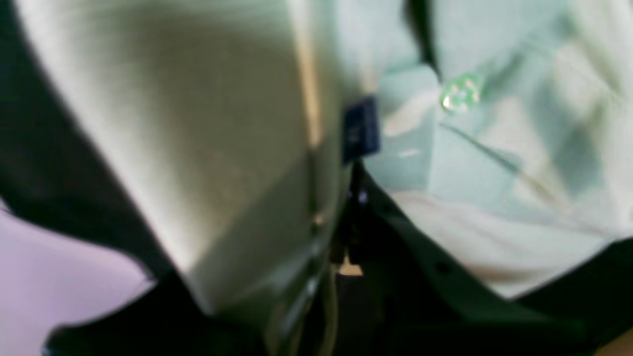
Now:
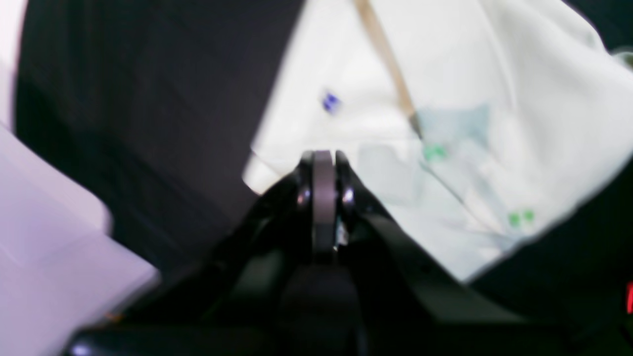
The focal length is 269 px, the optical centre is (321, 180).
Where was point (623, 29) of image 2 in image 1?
out of view
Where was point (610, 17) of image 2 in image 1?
out of view
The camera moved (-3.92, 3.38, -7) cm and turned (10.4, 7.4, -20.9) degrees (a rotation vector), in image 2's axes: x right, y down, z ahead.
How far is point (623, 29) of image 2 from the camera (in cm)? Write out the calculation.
Match in image 1: out of view, so can't triangulate
Depth ≈ 16.9 cm
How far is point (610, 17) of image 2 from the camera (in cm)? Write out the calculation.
Match in image 1: out of view, so can't triangulate
Depth ≈ 16.9 cm
